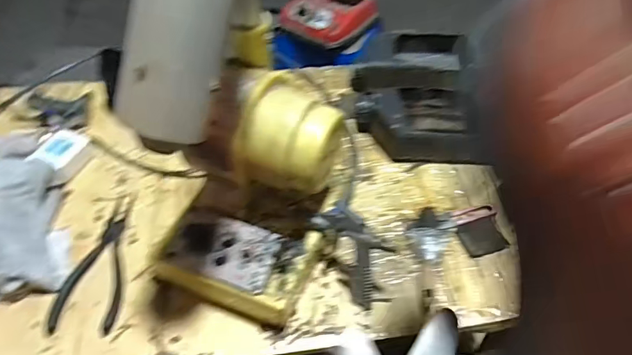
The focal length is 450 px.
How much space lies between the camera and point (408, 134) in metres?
0.598

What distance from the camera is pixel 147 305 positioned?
0.530m

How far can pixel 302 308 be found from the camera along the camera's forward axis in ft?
1.719

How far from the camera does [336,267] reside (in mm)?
558

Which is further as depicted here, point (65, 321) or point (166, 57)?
point (65, 321)

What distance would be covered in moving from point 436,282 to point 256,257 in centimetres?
20.9

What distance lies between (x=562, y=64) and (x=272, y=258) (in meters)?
0.350

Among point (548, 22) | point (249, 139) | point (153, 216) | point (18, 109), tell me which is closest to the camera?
point (548, 22)

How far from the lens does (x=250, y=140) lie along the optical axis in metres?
0.437

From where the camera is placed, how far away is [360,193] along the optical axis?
0.635 metres

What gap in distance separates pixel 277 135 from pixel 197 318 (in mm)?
242

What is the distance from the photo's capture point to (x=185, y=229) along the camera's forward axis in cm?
50.0

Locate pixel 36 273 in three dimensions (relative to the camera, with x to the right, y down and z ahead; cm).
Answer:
(-32.7, 11.3, 54.2)

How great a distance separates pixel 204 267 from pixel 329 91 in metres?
0.389

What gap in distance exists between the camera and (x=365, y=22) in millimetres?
1147

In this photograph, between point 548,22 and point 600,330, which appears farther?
point 548,22

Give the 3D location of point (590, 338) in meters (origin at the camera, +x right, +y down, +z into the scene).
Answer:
(0.110, 0.064, 0.171)

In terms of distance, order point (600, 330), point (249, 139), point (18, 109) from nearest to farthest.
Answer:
point (600, 330) < point (249, 139) < point (18, 109)

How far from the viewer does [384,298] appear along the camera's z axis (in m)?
0.528

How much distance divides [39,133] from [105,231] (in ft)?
0.635

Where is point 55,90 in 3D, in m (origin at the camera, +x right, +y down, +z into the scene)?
(-0.436, -0.146, 0.786)

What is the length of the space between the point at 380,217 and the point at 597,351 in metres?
0.441

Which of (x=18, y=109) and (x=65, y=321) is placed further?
(x=18, y=109)
